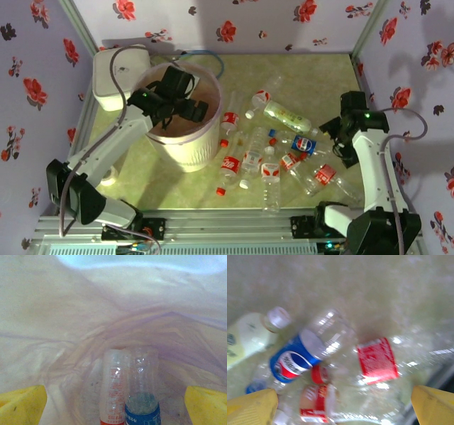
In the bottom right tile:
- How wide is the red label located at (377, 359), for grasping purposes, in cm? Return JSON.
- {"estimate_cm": 4.6}
